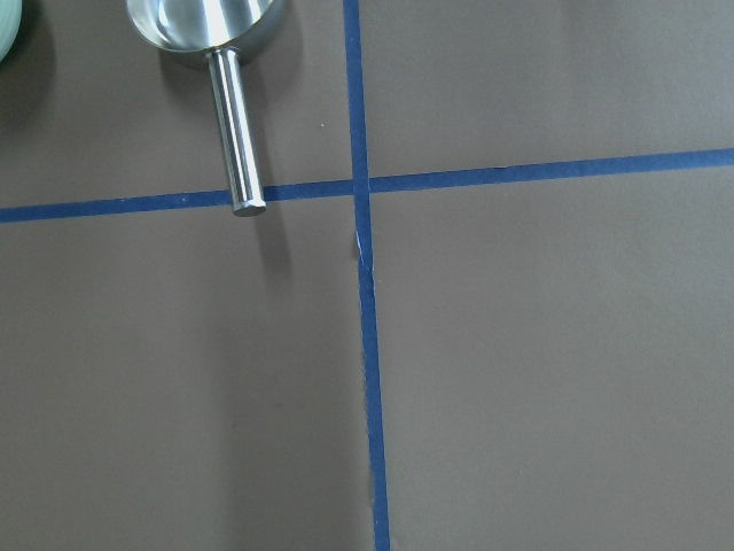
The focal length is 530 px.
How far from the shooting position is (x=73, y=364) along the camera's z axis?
361 mm

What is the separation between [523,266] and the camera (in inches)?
13.09

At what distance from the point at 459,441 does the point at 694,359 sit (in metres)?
0.152

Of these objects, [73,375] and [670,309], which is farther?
[73,375]

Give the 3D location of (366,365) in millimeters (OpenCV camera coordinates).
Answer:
(-1, 59, 342)

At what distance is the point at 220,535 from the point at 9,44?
0.349 m

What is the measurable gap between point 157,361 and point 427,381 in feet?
0.590

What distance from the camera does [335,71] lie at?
343 mm

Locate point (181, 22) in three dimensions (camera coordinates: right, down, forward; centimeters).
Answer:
(-11.4, -15.4, 32.4)

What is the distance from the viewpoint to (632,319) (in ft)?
1.071

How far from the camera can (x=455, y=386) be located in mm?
337

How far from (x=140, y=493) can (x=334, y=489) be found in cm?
13.2

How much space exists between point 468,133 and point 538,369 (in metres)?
0.154

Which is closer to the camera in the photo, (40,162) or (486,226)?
(486,226)

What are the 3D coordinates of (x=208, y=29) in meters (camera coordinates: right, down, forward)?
(-0.098, -0.149, 0.323)

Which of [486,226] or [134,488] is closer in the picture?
[486,226]

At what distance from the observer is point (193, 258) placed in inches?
13.90

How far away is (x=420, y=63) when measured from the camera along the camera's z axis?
0.338m

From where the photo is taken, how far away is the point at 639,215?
0.326m

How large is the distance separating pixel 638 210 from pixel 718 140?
63 mm

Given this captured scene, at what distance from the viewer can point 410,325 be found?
339 millimetres
